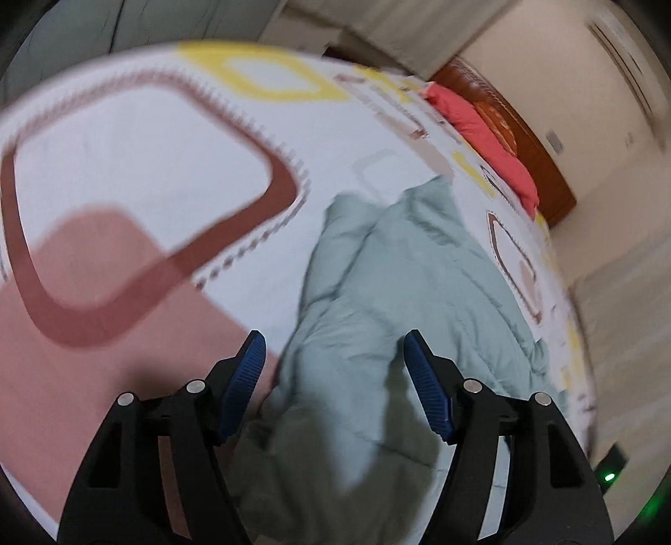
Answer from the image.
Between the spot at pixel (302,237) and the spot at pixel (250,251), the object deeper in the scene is the spot at pixel (302,237).
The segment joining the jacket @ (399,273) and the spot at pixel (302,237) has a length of 6.9 centimetres.
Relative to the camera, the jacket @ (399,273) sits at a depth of 15.8 centimetres.
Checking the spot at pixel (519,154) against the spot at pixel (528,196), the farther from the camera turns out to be the spot at pixel (519,154).
